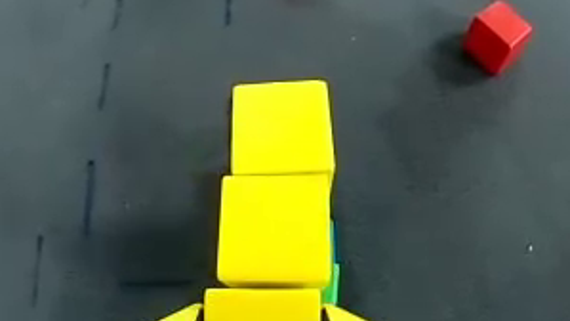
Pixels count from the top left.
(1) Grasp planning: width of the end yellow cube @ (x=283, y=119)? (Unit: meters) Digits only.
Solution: 0.030
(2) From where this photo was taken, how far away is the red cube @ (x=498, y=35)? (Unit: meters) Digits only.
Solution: 0.199
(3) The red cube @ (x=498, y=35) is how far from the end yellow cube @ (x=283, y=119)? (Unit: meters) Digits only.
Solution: 0.165
